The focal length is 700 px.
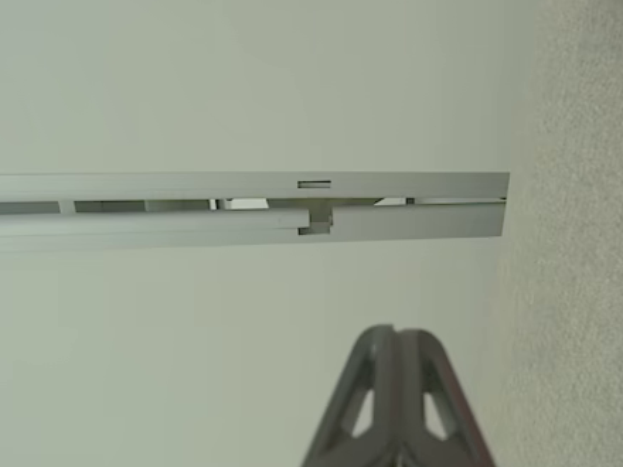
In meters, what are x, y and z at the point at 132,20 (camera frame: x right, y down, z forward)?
(-0.146, -0.174, 0.600)

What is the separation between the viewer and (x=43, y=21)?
23.39 inches

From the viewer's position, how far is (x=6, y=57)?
60.3cm

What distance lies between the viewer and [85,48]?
60.4 centimetres

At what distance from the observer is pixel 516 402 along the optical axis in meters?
0.38

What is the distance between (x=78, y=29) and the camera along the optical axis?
23.52 inches

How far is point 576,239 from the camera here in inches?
11.56

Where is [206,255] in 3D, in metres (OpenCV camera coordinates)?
(-0.102, 0.022, 0.690)

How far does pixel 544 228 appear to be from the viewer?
0.34 m

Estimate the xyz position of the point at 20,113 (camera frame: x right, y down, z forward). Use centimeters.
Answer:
(-24.6, -10.0, 62.3)

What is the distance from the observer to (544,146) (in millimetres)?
332

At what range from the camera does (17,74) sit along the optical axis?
1.995ft
